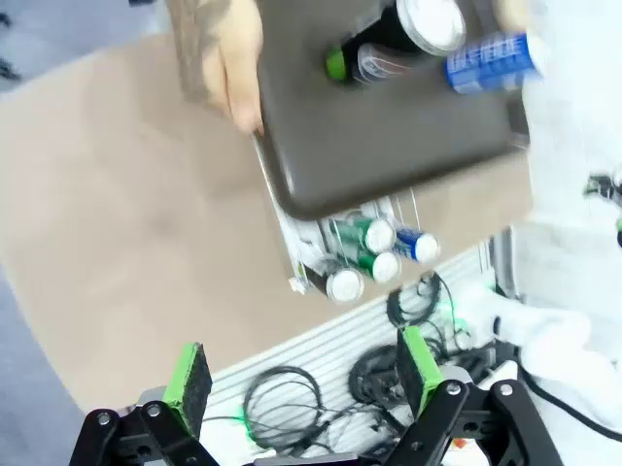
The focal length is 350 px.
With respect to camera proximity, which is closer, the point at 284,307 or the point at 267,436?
the point at 284,307

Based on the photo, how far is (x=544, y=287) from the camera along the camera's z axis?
74.58 inches

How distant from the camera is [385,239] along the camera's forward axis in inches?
20.05

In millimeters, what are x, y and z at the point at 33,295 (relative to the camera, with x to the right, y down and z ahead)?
(-466, 99, 459)

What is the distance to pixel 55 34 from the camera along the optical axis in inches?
39.93

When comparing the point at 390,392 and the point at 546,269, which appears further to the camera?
the point at 546,269

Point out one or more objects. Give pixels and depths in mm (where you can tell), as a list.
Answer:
- tray (389, 136)
- can rack (321, 252): 570 mm

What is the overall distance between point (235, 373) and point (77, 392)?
0.37 meters

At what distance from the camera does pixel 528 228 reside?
1.90 metres

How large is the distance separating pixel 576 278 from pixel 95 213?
224.2cm

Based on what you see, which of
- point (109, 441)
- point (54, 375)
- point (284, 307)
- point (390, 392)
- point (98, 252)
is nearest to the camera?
point (109, 441)

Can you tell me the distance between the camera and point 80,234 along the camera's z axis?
0.48 m

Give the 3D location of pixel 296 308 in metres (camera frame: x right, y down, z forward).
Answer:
(-0.023, 0.131, 0.637)

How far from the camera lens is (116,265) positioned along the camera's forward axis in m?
0.51

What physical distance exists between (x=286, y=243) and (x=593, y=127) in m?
1.67

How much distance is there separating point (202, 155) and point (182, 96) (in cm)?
10.3

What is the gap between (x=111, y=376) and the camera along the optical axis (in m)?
0.53

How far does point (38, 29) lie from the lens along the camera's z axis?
97.4cm
